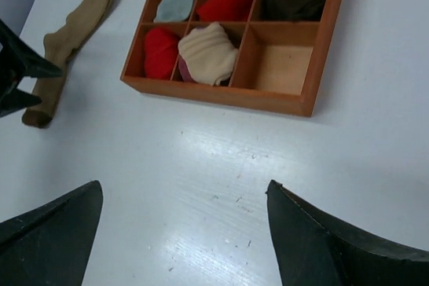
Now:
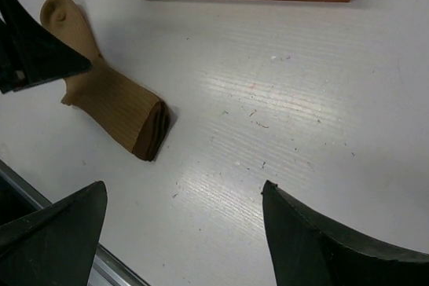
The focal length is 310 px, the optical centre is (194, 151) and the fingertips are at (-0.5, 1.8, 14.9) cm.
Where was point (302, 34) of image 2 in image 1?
[276, 138]
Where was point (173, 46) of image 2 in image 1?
[169, 137]
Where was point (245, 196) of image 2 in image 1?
[234, 271]
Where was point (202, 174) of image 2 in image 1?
[196, 250]
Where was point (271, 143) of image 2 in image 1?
[255, 225]
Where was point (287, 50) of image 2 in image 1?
[266, 150]
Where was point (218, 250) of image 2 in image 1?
out of view
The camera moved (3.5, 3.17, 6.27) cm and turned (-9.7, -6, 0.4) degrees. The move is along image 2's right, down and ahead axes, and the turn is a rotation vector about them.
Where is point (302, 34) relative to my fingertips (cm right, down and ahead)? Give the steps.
In image 1: (276, 138)
Lens distortion: small
Corrected for the turn = (276, 138) rotated by (9.7, 6, -0.4) degrees = (314, 82)
Parallax in y = 82 - 34 = 48 px
Pixels from centre = 82 - 151 = -69 px
Depth = (focal length * move down - pixels from centre * move ahead) / parallax = (310 * 3.17 - (-69) * 6.27) / 48 = (982.7 - (-432.63)) / 48 = 1415.33 / 48 = 29.5 cm
Right of the camera: about 10.4 cm
Down from the camera: about -11.3 cm
Offset = (right, down, depth) - fingertips = (10.4, -11.3, 29.5) - (-0.5, 1.8, 14.9) = (10.9, -13.1, 14.6) cm
Between the fingers? no
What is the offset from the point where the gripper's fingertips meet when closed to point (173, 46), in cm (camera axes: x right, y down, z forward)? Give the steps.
In image 1: (169, 137)
Lens distortion: small
Corrected for the turn = (169, 137) rotated by (9.7, 6, -0.4) degrees = (201, 84)
Parallax in y = 84 - 46 = 38 px
Pixels from centre = 84 - 151 = -67 px
Depth = (focal length * move down - pixels from centre * move ahead) / parallax = (310 * 3.17 - (-67) * 6.27) / 38 = (982.7 - (-420.09)) / 38 = 1402.79 / 38 = 36.9 cm
Right of the camera = (x - centre x) * depth / focal length = (173 - 194) * 36.9 / 310 = -2.5 cm
Down from the camera = (y - centre y) * depth / focal length = (46 - 151) * 36.9 / 310 = -12.5 cm
Offset = (right, down, depth) - fingertips = (-2.5, -12.5, 36.9) - (-0.5, 1.8, 14.9) = (-2.0, -14.3, 22.0) cm
Between the fingers? no
